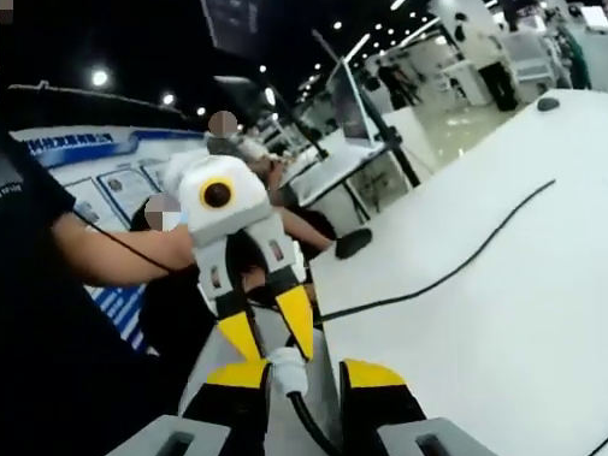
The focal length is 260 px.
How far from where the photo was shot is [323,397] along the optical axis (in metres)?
0.300

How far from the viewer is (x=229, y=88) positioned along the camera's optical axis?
43.93 inches

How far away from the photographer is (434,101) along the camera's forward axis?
14.024ft

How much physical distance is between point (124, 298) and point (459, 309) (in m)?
1.501

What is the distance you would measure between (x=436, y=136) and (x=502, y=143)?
3.168 m

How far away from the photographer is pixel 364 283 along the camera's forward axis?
46.2cm

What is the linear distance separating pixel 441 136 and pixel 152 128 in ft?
11.867

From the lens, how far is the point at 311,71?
4.627 metres

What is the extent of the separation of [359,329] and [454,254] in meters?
0.198

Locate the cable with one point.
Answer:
(308, 422)

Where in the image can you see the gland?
(287,371)

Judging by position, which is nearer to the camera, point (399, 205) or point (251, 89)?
point (399, 205)

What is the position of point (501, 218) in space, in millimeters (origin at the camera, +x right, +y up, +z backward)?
(342, 21, -344)

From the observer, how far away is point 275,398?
0.909 ft

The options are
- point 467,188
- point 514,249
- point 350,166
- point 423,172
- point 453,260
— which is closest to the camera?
point 514,249

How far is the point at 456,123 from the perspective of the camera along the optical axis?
3056 millimetres

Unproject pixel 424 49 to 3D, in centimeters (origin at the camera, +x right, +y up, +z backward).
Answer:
(261.0, 385.4, -404.3)

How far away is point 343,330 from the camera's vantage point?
0.390 meters

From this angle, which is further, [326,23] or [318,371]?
[326,23]
